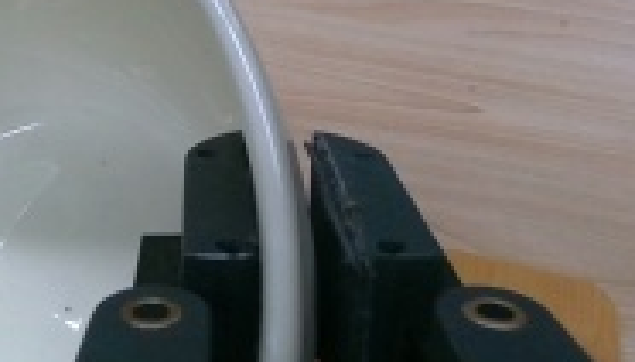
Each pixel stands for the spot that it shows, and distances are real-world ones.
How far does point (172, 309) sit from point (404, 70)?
10.84 inches

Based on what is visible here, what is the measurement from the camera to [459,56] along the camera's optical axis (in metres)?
0.337

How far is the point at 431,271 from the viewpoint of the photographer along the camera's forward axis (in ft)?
0.242

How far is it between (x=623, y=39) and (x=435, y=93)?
3.64 inches

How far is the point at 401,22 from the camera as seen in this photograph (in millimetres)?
349

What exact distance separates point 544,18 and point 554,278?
0.140m

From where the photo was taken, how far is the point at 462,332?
0.068 metres

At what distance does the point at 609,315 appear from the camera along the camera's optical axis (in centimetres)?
26.1

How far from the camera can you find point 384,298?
2.88 inches

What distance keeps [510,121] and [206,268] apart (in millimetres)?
260

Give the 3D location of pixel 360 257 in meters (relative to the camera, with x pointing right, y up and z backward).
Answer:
(0.004, -0.007, -0.074)

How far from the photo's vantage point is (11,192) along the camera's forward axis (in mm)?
148

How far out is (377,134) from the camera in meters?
0.308

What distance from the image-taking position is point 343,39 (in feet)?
1.121

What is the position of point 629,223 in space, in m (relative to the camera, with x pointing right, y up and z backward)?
(0.112, -0.015, -0.288)

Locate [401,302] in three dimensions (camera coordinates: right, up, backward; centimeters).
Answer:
(0.8, -1.2, -7.4)

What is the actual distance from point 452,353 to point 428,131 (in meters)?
0.248
